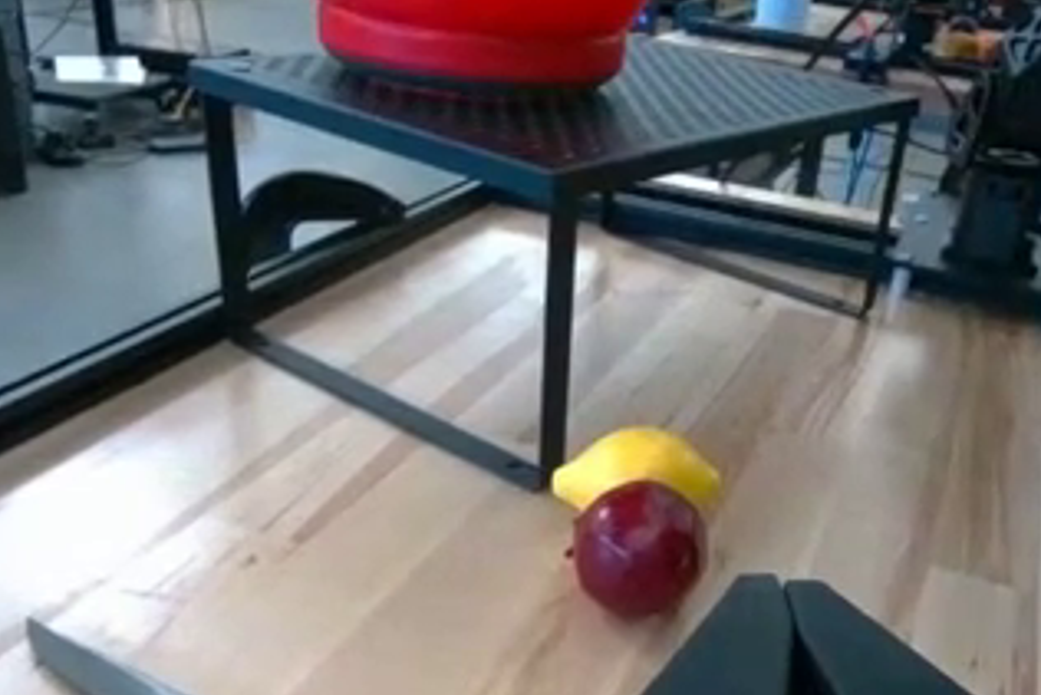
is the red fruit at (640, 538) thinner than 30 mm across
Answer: nope
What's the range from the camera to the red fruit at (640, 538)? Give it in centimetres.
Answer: around 36.7 cm
